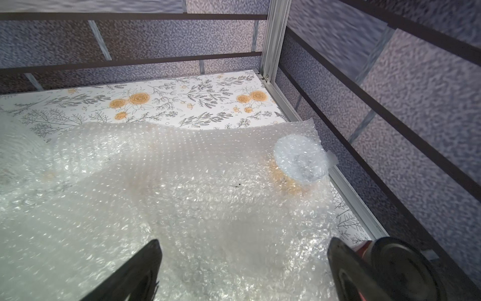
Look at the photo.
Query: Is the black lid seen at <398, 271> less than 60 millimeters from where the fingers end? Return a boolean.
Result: False
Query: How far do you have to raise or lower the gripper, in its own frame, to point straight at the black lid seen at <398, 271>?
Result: Down by 54 millimeters
